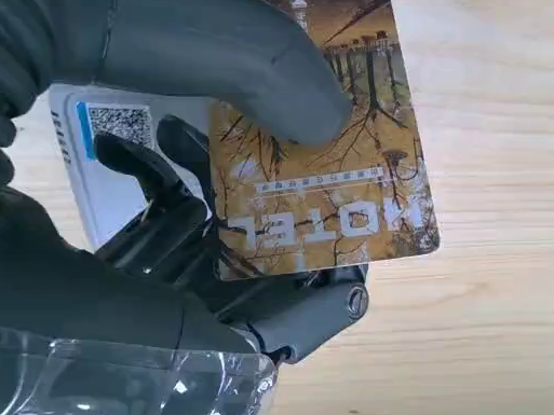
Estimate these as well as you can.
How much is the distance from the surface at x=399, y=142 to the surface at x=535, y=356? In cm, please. 27.9 centimeters
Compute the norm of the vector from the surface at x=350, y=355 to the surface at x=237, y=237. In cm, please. 20.6 centimeters
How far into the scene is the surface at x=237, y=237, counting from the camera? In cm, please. 12.3 centimeters
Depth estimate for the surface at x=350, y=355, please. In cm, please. 30.0 centimeters
